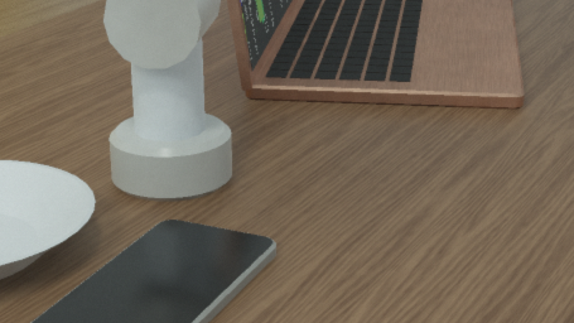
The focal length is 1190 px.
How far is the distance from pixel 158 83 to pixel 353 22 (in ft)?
1.245

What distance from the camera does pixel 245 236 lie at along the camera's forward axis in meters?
0.668

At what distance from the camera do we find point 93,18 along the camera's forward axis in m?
1.138

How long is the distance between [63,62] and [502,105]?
1.219ft

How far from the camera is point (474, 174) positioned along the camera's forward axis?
2.522ft

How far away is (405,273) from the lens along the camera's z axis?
644 mm

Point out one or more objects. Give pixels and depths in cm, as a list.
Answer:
- phone (144, 303): 59.7 cm
- laptop (338, 25): 105.5 cm

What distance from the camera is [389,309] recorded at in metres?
0.607

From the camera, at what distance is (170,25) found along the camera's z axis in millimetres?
693

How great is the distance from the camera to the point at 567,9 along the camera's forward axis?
1143 mm

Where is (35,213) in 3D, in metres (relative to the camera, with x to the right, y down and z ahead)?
(-0.148, 0.031, 0.700)

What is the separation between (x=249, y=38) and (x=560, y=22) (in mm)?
343

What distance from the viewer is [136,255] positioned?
0.647 m

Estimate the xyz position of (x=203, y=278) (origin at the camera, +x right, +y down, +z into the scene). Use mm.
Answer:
(-43, 60, 622)
